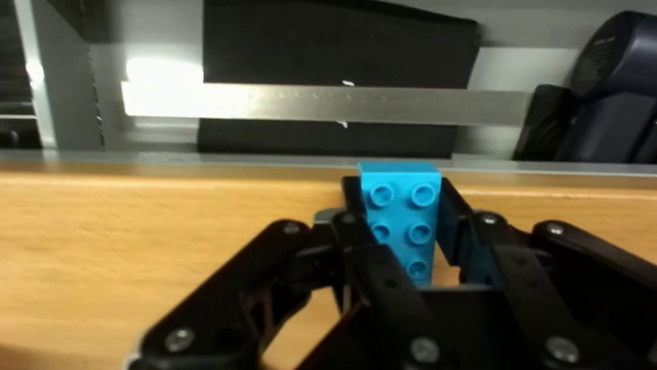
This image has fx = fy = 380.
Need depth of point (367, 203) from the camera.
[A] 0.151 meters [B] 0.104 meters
[A] 0.151 meters
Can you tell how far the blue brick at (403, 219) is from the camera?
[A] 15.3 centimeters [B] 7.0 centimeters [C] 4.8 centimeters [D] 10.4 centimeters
[A] 15.3 centimeters
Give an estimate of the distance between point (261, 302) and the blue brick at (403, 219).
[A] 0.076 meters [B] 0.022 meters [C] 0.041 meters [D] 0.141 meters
[A] 0.076 meters
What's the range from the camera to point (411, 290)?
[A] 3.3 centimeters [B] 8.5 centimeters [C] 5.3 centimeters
[B] 8.5 centimeters
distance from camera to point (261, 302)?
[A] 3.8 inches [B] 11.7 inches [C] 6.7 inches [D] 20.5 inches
[A] 3.8 inches
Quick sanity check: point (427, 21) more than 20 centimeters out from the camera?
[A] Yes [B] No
[A] Yes
